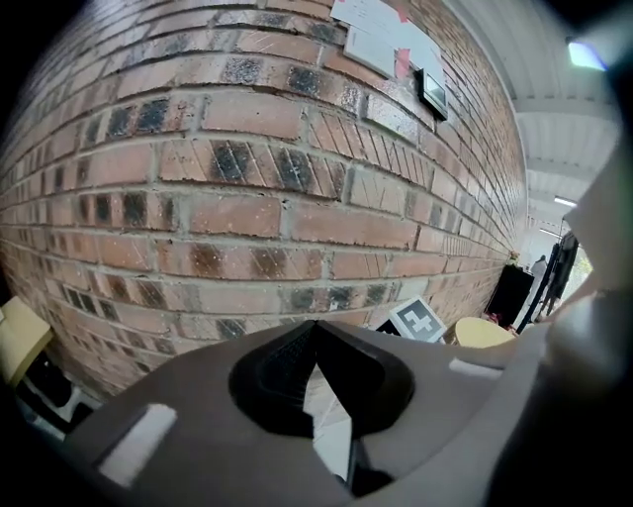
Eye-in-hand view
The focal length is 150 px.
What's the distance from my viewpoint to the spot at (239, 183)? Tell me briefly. Close to 5.9 inches.
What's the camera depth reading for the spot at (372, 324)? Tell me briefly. Roughly 12.2 inches from the viewpoint.
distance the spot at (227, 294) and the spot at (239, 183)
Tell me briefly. Close to 5.8 inches.
